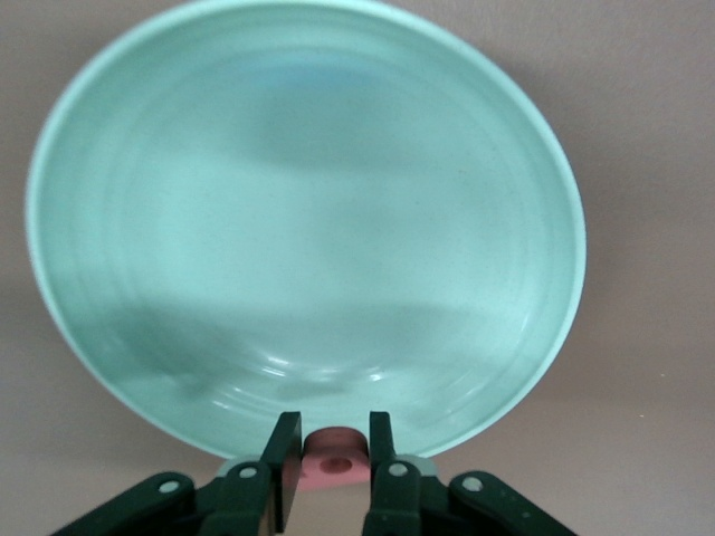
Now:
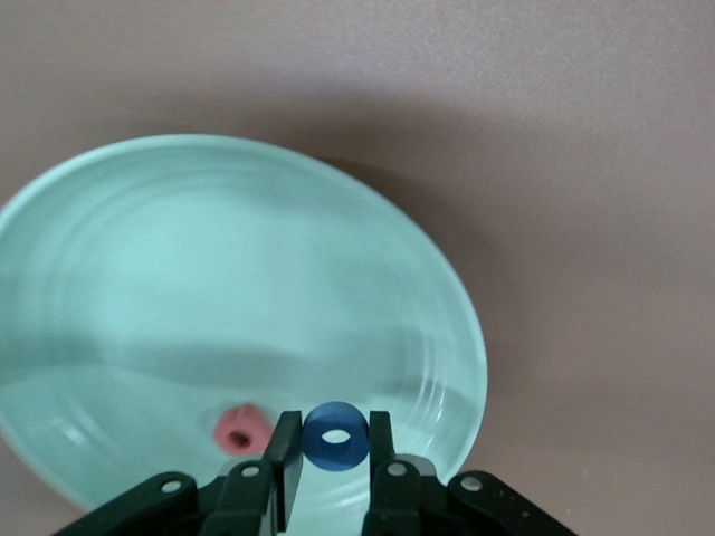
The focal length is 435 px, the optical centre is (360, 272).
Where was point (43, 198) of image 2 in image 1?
[101, 84]
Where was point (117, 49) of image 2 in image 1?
out of view
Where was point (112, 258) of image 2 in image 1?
[172, 162]
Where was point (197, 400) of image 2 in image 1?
[266, 316]
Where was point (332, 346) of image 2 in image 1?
[408, 248]
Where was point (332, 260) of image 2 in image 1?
[411, 148]
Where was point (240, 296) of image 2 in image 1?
[311, 197]
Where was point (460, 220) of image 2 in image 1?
[552, 93]
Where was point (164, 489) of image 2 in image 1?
on the gripper
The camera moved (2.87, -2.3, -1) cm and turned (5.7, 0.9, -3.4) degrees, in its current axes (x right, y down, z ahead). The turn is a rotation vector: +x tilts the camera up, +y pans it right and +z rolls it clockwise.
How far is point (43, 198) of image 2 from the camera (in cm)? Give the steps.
In image 1: (101, 84)
Lens distortion: small
Corrected for the turn = (101, 84) rotated by (-5.7, -0.9, 3.4) degrees = (112, 117)
Disparity in y = 117 - 198 = -81 px
Pixels from centre = 117 - 272 = -155 px
Depth = (focal length * move down - pixels from centre * move ahead) / disparity = (435 * (-2.3) - (-155) * (-1)) / (-81) = (-1000.5 - 155) / (-81) = -1155.5 / (-81) = 14.3 cm
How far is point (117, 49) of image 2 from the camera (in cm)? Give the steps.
In image 1: out of view, so can't triangulate
Depth ≈ 14.3 cm
